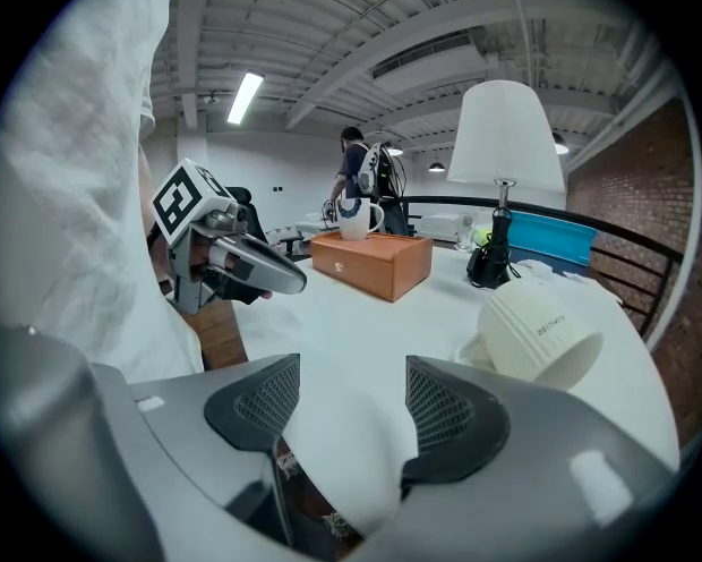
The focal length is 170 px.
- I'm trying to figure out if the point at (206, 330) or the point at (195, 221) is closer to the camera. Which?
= point at (195, 221)
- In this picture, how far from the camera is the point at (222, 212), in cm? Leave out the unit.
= 15.9
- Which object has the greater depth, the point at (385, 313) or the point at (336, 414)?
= point at (385, 313)
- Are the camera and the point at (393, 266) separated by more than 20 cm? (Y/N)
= Y
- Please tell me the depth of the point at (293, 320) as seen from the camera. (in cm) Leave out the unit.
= 24.5
